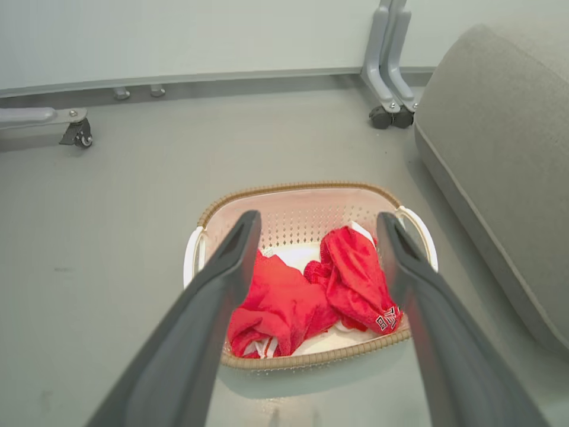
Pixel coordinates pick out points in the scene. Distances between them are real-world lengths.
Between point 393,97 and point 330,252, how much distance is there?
556mm

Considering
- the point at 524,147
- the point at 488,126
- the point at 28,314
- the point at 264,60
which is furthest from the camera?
the point at 264,60

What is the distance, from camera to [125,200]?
0.602 meters

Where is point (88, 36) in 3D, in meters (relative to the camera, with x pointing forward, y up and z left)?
(0.632, 0.385, 0.427)

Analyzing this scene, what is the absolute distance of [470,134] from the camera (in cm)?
45.0

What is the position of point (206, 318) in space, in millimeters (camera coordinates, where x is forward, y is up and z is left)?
(71, -25, 18)

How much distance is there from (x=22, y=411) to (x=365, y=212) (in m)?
0.558

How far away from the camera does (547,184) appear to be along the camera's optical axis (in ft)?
1.096

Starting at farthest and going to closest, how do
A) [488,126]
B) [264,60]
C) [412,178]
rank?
[264,60]
[412,178]
[488,126]

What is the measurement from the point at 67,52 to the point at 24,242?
16.67 inches

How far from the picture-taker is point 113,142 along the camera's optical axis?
0.698 meters

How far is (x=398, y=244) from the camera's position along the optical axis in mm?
86

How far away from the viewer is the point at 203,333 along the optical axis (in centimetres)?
6.9

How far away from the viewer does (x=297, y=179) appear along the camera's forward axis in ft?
2.114

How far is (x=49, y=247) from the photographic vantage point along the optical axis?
53.9 centimetres

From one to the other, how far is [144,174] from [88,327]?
31.4 centimetres

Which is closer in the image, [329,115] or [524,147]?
[524,147]

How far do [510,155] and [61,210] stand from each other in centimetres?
78.5

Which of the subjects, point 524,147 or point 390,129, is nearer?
point 524,147

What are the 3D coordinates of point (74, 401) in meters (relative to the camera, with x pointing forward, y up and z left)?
(0.406, -0.254, 0.284)

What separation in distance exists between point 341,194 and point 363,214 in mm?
55

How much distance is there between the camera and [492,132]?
0.407m

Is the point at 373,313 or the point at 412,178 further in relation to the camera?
the point at 412,178
